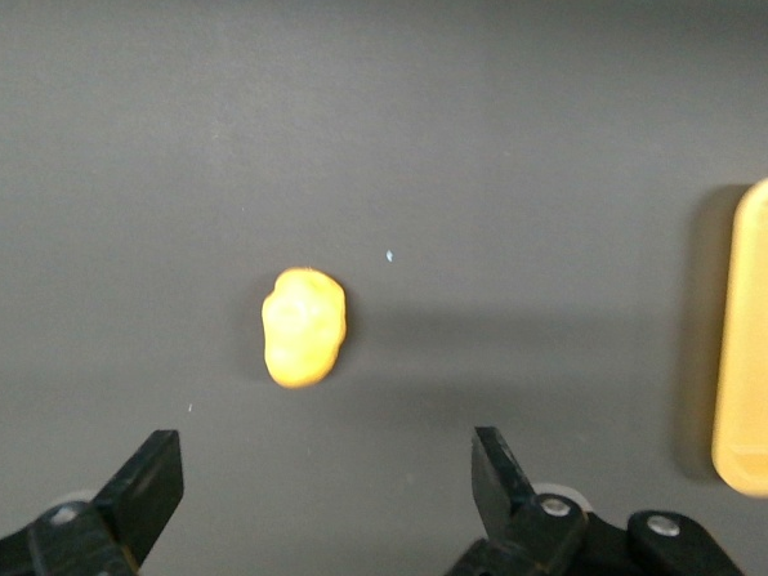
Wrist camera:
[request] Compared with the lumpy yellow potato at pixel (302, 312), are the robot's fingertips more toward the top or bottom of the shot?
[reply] bottom
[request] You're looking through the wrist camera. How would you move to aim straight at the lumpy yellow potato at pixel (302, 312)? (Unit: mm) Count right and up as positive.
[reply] [-33, +13]
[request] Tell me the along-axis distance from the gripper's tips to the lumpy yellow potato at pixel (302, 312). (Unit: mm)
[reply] 215
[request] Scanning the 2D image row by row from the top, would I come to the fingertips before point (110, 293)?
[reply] no
